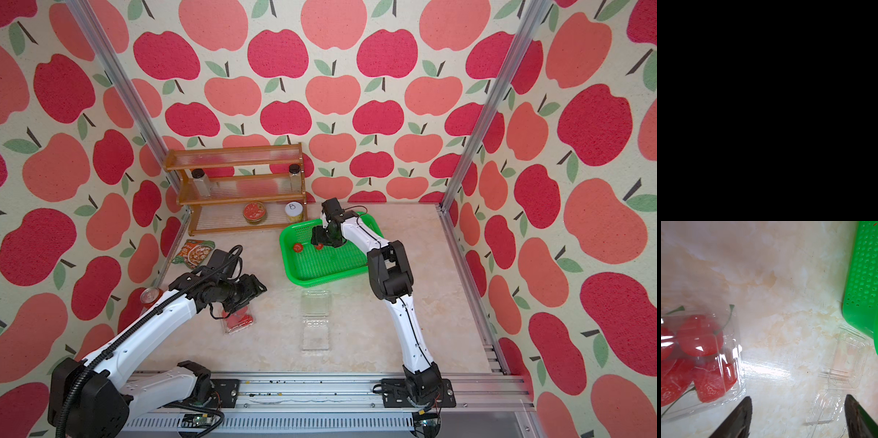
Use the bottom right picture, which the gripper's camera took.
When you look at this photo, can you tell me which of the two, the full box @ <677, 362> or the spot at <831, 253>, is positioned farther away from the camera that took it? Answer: The spot at <831, 253>, it's more distant.
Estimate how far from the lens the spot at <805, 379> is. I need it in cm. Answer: The spot at <805, 379> sits about 23.6 cm away.
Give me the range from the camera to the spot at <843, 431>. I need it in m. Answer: It's roughly 0.316 m from the lens.
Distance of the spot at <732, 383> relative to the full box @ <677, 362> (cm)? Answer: Around 5.3 cm, point to point.
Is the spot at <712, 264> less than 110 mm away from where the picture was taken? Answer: no
